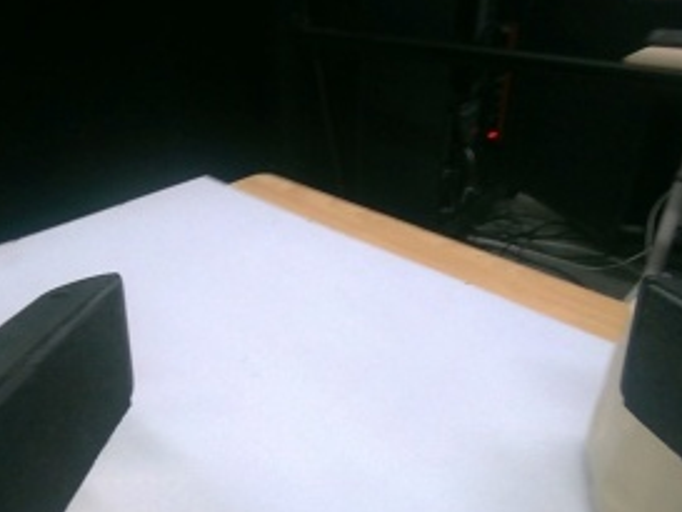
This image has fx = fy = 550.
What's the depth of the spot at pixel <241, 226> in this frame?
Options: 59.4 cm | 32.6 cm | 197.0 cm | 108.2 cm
59.4 cm
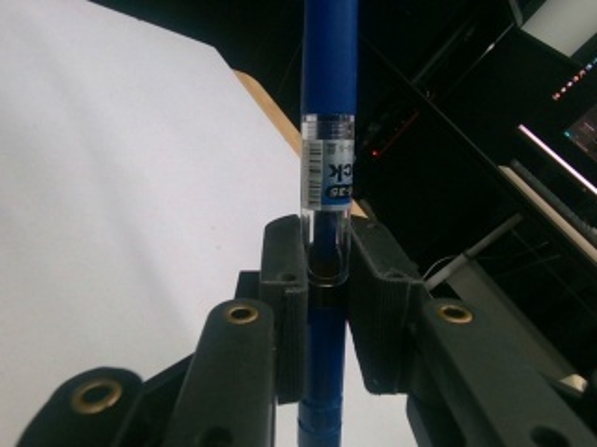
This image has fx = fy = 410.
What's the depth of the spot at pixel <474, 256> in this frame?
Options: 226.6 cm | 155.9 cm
155.9 cm
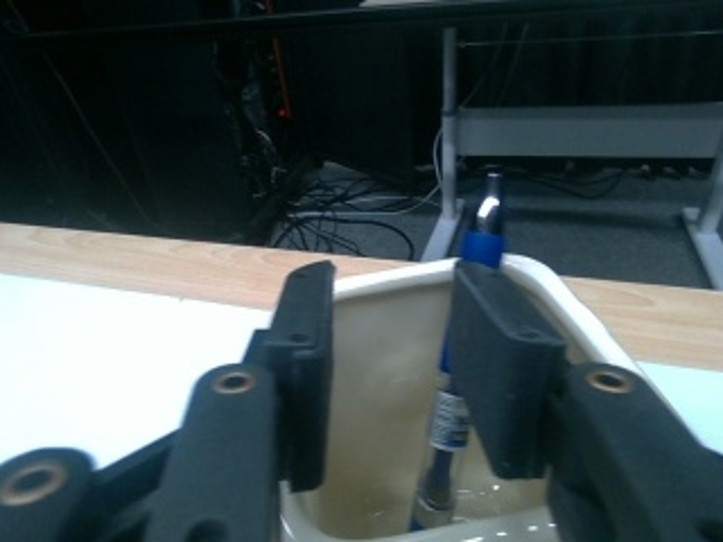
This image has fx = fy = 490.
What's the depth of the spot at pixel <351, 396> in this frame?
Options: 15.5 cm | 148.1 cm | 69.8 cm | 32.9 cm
15.5 cm
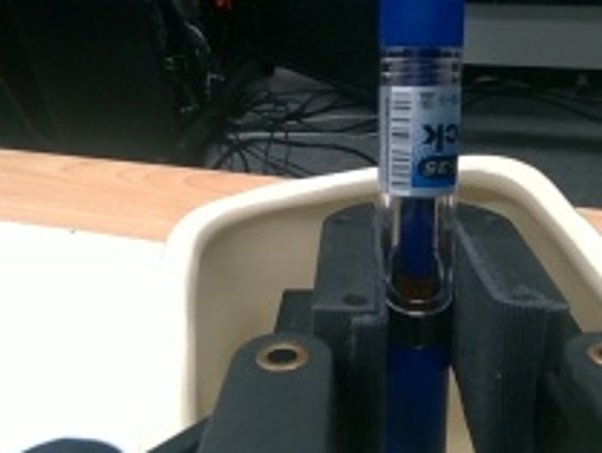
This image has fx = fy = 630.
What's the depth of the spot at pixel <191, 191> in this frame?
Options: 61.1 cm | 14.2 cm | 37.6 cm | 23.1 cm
37.6 cm
